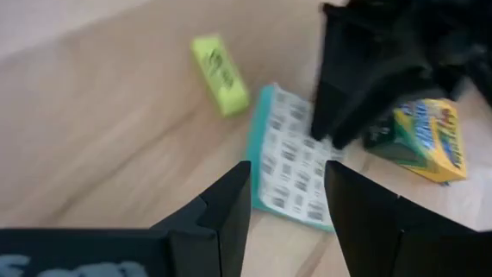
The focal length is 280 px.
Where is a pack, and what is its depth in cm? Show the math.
Location: (289, 169)
Edge pixels: (287, 217), (300, 98)
Apparent span = √((300 − 287)² + (217 − 98)²) = 120 px
True span ≈ 8.1 cm
Distance = focal length × true span ÷ apparent span = 280 × 8.1 ÷ 120 = 18.9 cm
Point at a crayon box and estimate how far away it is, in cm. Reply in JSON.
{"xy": [427, 140], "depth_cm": 22.3}
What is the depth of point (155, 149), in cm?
14.1
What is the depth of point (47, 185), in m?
0.114
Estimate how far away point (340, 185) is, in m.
0.089
